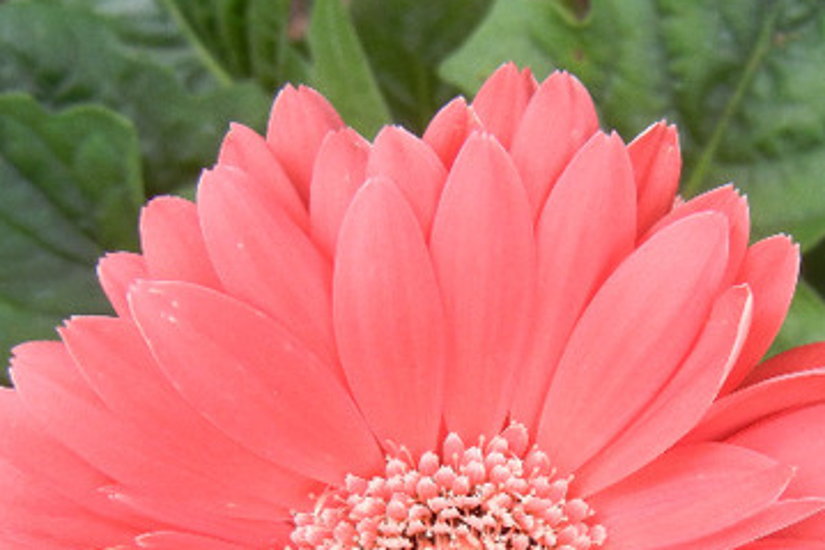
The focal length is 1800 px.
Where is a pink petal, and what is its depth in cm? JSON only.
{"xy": [483, 284], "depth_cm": 17.6}
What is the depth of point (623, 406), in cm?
17.8
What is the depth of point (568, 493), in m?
0.192
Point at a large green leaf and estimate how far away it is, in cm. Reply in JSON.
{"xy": [31, 212], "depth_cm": 21.4}
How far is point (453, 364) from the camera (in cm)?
18.4
